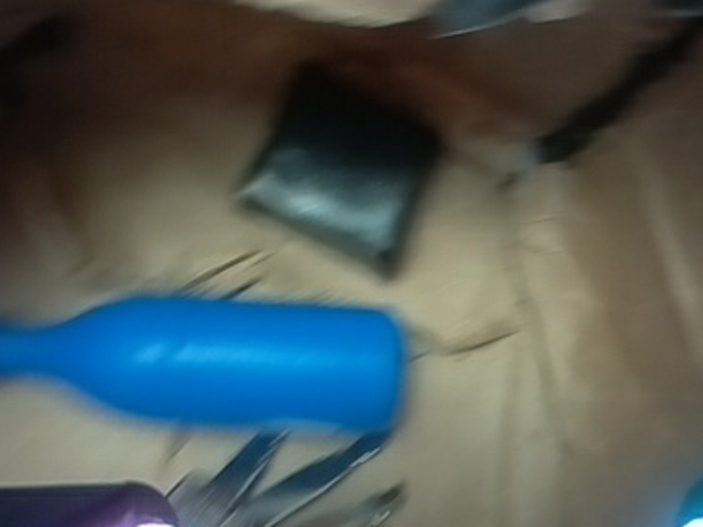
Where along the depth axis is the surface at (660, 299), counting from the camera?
The surface at (660, 299) sits about 14.3cm away.
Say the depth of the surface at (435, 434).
17.7cm or so.
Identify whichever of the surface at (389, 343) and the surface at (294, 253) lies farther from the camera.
the surface at (294, 253)
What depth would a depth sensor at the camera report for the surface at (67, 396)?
Roughly 17.3cm.
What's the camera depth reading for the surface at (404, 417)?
Depth: 17.8cm.
